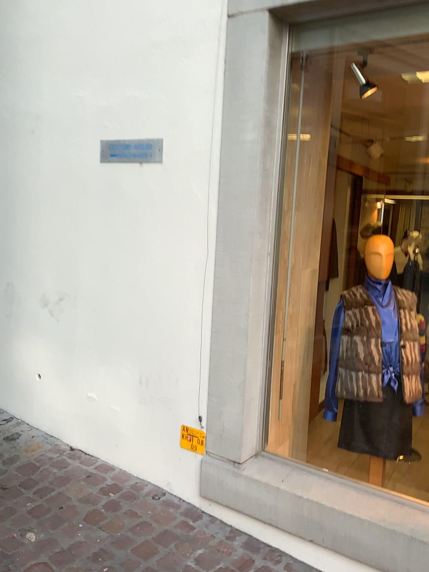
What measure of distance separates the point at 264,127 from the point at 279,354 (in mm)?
1077

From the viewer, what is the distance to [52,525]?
87.9 inches

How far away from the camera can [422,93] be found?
11.1 ft

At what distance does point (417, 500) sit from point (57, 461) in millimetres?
1732

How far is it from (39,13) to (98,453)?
2.35m

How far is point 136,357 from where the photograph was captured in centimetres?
262

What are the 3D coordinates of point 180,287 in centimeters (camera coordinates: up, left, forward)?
(-1, 16, 244)

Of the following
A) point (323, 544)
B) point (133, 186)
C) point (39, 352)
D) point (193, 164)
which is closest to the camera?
point (323, 544)

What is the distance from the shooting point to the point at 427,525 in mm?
1883

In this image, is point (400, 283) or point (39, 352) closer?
point (39, 352)

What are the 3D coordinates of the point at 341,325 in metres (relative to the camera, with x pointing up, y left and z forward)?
(-0.20, -0.64, 2.67)

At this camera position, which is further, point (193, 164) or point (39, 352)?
point (39, 352)

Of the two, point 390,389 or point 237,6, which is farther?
point 390,389

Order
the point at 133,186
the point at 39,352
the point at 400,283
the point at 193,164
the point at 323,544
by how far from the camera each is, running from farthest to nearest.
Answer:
the point at 400,283 > the point at 39,352 > the point at 133,186 > the point at 193,164 > the point at 323,544

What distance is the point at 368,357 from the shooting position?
8.42 feet

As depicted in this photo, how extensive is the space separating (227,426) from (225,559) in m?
0.52

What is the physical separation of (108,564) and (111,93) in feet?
6.83

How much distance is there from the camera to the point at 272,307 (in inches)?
95.9

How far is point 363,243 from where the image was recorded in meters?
2.62

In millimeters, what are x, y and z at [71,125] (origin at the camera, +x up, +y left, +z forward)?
(838, 742, 2734)

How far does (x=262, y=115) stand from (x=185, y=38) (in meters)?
0.54

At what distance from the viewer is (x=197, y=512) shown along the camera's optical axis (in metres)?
2.40

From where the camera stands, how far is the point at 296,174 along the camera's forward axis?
8.39 feet
